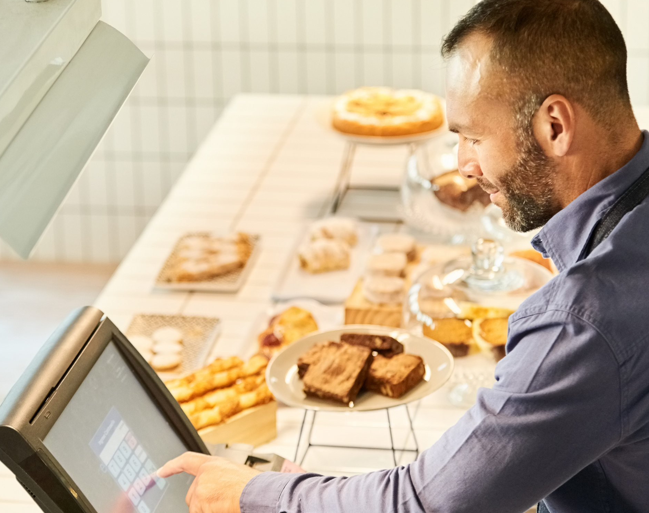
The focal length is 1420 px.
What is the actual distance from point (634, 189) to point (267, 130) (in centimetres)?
314

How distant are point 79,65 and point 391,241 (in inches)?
75.5

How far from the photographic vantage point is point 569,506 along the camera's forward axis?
1.74 m

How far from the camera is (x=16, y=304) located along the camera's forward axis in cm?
547

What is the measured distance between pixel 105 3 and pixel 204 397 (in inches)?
125

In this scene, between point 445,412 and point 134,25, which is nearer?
point 445,412

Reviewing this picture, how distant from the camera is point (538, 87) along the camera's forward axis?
1.64 meters

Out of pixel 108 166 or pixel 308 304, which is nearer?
pixel 308 304

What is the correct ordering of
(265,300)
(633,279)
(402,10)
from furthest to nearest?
1. (402,10)
2. (265,300)
3. (633,279)

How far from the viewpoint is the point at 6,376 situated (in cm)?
486

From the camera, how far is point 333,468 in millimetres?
2595

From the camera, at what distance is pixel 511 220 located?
1.77m

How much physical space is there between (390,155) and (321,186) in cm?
38

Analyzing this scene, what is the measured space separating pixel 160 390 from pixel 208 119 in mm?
3854

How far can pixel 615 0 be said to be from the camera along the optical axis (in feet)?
17.6

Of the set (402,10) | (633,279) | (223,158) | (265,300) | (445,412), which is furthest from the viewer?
(402,10)

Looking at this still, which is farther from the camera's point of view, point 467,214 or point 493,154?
point 467,214

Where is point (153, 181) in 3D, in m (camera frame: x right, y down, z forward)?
(-0.71, -0.31, 5.90)

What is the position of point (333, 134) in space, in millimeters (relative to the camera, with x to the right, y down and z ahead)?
(28, -376, 4421)

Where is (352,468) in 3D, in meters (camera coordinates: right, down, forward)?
(0.05, 0.39, 2.60)

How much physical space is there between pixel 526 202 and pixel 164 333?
62.7 inches

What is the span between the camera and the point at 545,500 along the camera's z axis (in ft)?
5.85

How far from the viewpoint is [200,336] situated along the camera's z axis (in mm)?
3217
